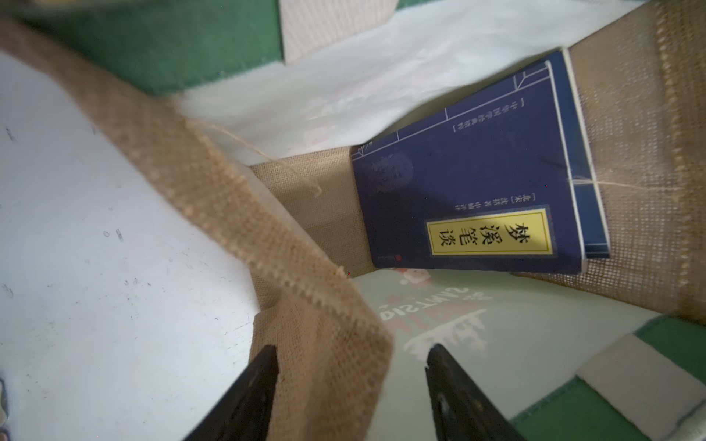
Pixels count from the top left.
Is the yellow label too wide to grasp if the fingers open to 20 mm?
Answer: yep
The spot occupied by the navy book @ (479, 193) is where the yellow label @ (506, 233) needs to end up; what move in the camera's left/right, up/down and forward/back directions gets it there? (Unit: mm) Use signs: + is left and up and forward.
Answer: [16, 29, 7]
